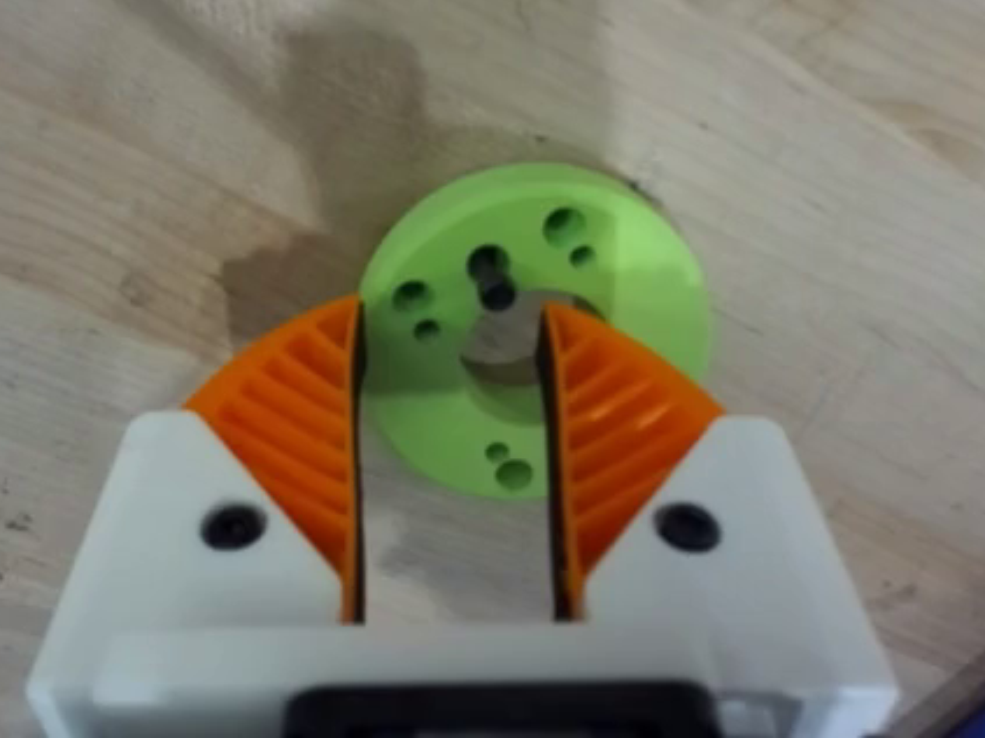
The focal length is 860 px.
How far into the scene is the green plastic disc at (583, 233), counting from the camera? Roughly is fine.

18 cm.

